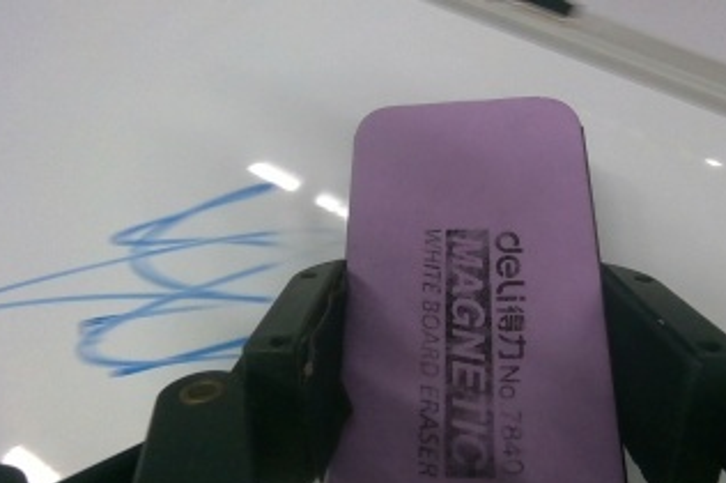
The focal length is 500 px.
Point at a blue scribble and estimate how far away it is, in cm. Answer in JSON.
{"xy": [148, 242], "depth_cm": 13.3}
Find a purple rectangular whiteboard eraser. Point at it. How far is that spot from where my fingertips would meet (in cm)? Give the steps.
Where the fingertips would meet: at (459, 304), depth ≈ 11.2 cm
Purple rectangular whiteboard eraser: at (476, 468), depth ≈ 7.7 cm
Ahead = object depth − fingertip depth = 7.7 − 11.2 = -3.5 cm
Right of the fingertips ≈ 0.0 cm
Down from the fingertips ≈ 2.3 cm
Straight-line distance = √(ahead² + right² + down²) = √((-3.5)² + 0.0² + 2.3²) = 4.2 cm
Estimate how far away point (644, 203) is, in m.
0.136
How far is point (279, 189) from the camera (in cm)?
13.9
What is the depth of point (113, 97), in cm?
15.1
